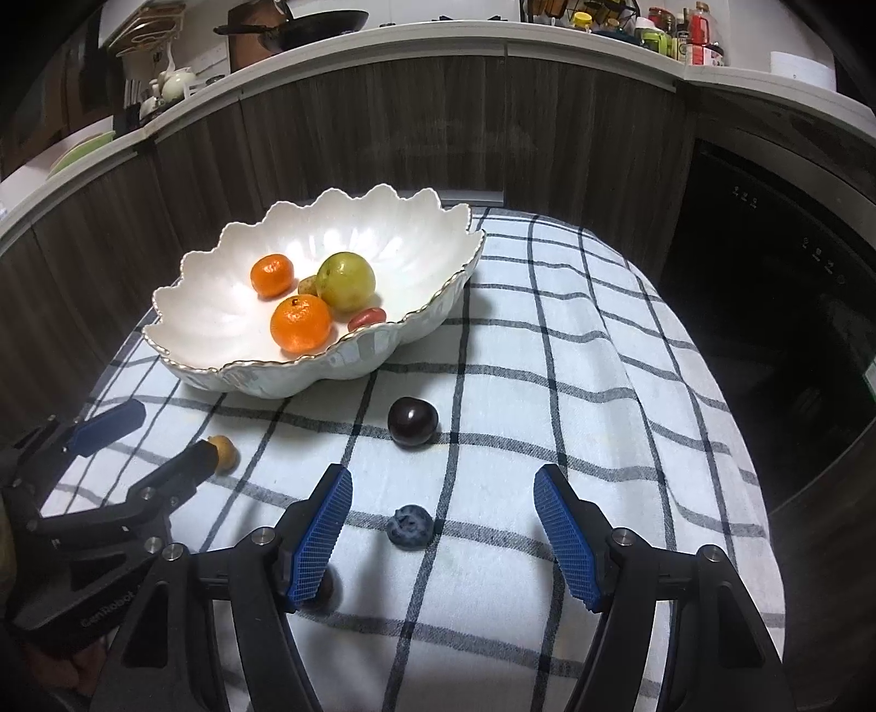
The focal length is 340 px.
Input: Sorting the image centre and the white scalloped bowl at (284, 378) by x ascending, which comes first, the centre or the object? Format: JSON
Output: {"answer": "the object"}
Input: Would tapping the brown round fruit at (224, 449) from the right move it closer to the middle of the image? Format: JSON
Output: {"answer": "no"}
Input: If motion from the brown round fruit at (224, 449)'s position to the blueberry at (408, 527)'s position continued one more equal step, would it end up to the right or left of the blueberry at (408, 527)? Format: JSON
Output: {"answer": "right"}
